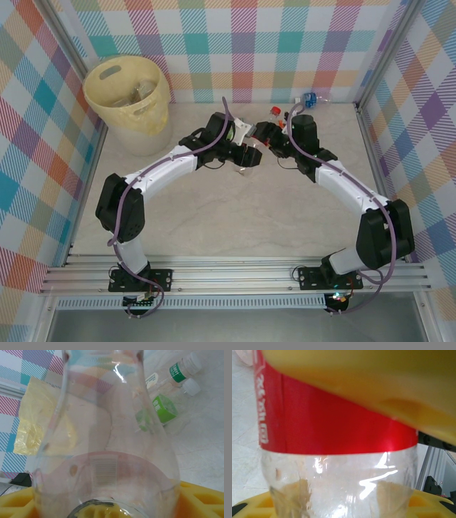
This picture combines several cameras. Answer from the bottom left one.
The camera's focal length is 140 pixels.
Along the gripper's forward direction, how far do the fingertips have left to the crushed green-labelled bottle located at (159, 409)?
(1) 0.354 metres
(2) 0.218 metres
(2)
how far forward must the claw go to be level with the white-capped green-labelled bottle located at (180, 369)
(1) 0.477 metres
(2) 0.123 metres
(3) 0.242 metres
(3)
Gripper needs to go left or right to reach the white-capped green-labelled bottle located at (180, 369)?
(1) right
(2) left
(1)
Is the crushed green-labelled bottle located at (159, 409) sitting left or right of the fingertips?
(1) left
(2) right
(2)
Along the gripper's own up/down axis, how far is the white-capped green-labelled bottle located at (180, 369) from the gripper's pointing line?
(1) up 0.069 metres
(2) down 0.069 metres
(1)
